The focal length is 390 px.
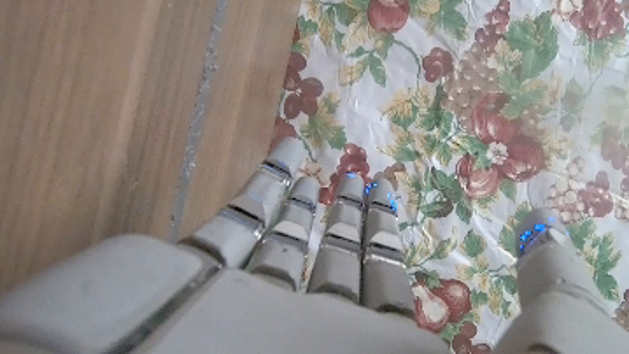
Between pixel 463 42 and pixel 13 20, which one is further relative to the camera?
pixel 463 42

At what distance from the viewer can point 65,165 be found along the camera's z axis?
16.8cm

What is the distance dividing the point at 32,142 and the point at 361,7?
0.455 m

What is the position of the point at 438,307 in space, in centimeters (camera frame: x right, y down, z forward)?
(17.7, 17.0, 52.1)

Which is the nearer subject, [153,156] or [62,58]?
[62,58]

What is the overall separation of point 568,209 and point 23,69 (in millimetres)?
580

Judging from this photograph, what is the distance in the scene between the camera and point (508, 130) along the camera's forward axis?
0.511m

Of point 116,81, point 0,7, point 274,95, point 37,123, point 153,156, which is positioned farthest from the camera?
point 274,95

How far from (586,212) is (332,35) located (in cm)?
42.4

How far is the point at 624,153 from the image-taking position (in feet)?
1.615

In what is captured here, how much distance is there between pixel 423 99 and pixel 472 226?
0.584 feet

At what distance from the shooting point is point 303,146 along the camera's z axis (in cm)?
53.2

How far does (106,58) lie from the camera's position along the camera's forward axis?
0.583ft

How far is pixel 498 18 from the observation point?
1.670ft

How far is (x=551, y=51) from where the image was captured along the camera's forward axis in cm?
50.1

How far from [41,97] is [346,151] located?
0.402m

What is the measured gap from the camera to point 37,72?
0.146 m

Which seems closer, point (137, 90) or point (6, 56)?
point (6, 56)

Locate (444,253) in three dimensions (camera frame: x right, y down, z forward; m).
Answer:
(0.183, 0.099, 0.520)

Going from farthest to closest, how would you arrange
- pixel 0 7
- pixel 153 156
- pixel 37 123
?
pixel 153 156 > pixel 37 123 > pixel 0 7

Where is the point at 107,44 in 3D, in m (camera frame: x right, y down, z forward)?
(-0.078, -0.048, 0.177)

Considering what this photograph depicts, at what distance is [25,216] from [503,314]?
0.542m

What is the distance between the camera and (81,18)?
0.161 m
